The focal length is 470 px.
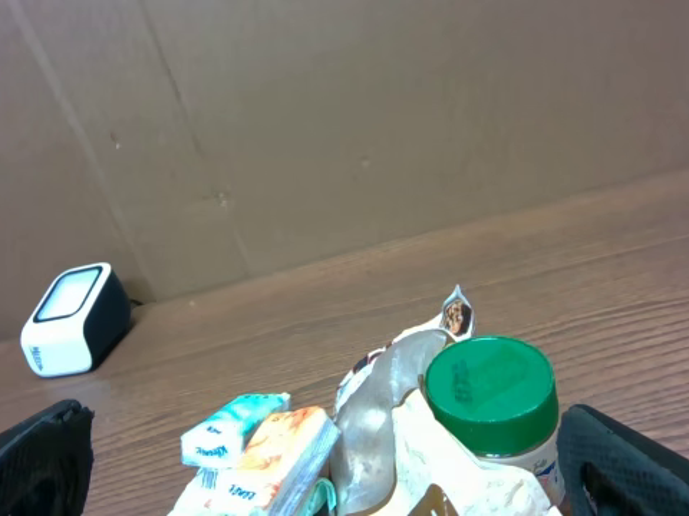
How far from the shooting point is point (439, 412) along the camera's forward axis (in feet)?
0.763

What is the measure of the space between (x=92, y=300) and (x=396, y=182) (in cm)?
39.5

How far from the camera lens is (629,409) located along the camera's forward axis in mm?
299

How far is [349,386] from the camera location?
0.330m

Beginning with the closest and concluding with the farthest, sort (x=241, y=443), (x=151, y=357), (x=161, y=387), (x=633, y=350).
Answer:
(x=241, y=443) → (x=633, y=350) → (x=161, y=387) → (x=151, y=357)

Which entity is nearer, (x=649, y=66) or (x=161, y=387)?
(x=161, y=387)

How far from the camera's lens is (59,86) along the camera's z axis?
0.544m

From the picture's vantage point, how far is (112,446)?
1.319 ft

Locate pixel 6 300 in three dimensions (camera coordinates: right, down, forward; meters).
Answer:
(-0.499, 0.063, 0.673)

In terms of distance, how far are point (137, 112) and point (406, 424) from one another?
0.504 m

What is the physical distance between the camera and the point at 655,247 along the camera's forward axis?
450 mm

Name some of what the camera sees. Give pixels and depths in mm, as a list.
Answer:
- cardboard wall (310, 116): 560 mm

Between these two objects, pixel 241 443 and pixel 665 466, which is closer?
pixel 665 466

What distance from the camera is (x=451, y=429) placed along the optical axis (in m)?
0.228

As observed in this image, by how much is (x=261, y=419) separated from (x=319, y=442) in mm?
72

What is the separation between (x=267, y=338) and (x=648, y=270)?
1.214 ft

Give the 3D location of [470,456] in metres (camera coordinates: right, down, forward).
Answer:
(0.057, 0.090, 0.212)

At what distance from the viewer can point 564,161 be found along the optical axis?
23.12 inches
